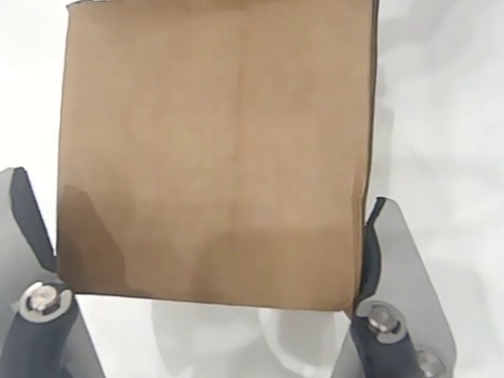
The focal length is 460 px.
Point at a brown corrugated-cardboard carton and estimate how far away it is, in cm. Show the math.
Position in the image: (213, 146)
Edges: (63, 95), (371, 107)
Size in pixels = √((371 - 63)² + (107 - 95)²) = 308 px
True size ≈ 8.2 cm
Depth = focal length · true size / size in pixels = 460 · 8.2 / 308 = 12.2 cm
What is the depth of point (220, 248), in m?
0.105
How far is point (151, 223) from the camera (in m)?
0.111
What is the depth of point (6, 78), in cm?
25.4
